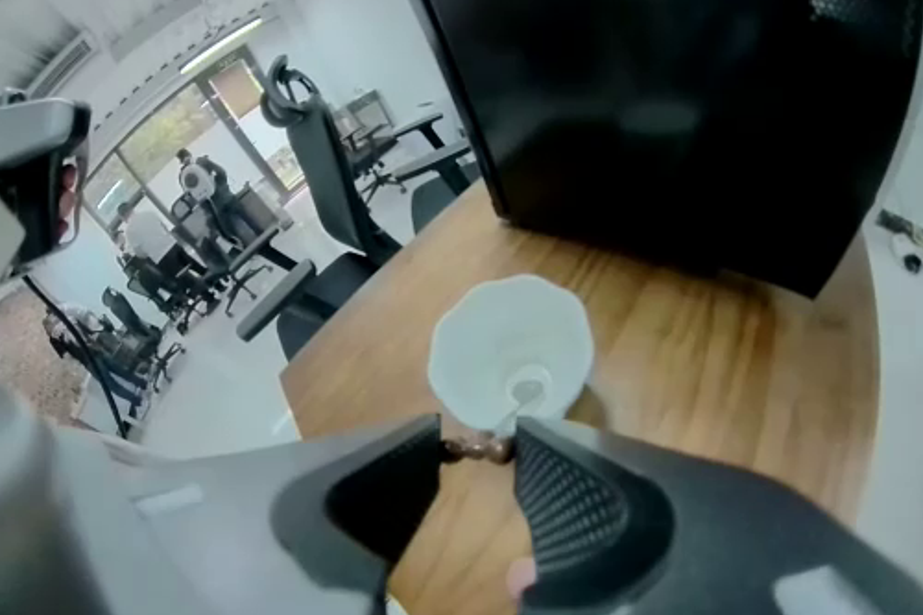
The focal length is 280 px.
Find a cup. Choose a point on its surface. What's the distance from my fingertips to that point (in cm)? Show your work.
Where the fingertips would meet: at (458, 416), depth ~ 10.7 cm
Cup: at (501, 342), depth ~ 19.3 cm
Forward = object depth - fingertip depth = 19.3 - 10.7 = 8.6 cm
Right of the fingertips ~ 2.5 cm
Down from the fingertips ~ -1.3 cm
Straight-line distance = sqrt(forward**2 + right**2 + down**2) = sqrt(8.6**2 + 2.5**2 + (-1.3)**2) = 9.0 cm
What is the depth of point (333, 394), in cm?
30.5
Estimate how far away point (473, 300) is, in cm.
20.3
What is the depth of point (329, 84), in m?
3.549
